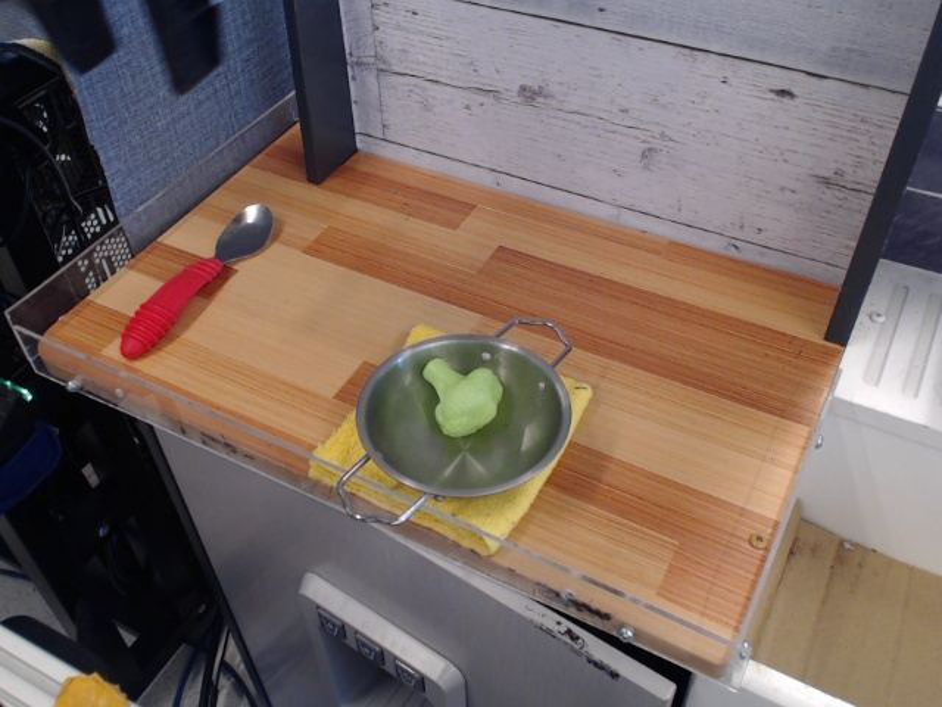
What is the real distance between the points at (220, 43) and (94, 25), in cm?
6.3
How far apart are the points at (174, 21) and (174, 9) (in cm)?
0.4
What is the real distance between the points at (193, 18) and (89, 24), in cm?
5.8
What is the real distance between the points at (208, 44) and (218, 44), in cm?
0.4
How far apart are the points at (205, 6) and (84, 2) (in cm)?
6.7
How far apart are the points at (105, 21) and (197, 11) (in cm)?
7.1
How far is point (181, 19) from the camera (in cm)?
33.7
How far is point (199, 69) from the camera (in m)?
0.366
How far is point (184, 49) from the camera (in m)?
0.346
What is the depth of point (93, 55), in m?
0.387
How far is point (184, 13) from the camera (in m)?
0.338
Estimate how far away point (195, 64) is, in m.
0.363
